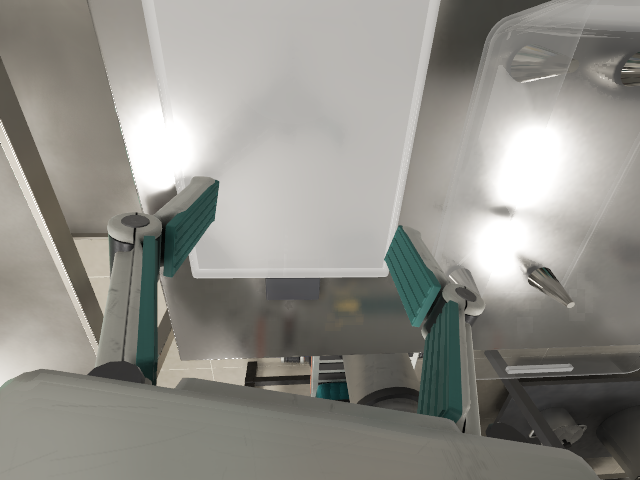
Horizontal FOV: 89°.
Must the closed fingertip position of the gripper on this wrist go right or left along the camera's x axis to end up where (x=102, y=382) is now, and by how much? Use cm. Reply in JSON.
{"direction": "left", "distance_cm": 2.4}

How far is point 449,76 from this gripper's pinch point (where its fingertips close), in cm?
20.2

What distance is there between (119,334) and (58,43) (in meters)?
1.02

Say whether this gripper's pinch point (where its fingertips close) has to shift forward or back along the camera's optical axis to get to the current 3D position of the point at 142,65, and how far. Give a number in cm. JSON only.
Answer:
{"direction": "forward", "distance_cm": 7.8}

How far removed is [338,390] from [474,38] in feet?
2.85

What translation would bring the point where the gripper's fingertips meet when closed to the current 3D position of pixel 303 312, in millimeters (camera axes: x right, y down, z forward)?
(-13, 92, 218)

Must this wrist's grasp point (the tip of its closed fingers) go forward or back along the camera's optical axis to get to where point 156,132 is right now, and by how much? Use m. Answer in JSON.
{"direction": "forward", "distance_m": 0.103}

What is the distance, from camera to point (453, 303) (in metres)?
0.13

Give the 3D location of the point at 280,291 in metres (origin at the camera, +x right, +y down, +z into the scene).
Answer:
(-0.044, 0.057, 0.357)

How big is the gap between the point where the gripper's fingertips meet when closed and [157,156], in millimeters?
191

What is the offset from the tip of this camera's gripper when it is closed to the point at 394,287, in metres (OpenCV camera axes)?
(0.095, 0.060, 0.209)

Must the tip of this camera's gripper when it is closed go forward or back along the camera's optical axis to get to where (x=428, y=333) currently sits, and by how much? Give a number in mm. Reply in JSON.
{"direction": "back", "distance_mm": 36}

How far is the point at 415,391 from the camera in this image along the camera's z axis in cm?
64.7

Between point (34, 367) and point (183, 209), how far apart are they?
53.2 cm

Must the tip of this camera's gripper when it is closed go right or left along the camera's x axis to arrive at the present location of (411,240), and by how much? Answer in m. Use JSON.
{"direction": "right", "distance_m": 0.055}

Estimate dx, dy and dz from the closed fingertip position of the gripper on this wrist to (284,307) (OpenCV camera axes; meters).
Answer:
(-0.035, 0.085, 0.212)

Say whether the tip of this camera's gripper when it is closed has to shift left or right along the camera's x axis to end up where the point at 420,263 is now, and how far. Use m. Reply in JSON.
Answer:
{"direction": "right", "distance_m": 0.054}

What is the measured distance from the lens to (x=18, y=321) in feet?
1.40

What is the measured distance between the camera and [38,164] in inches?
12.83

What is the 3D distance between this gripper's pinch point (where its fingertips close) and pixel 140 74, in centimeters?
20.1
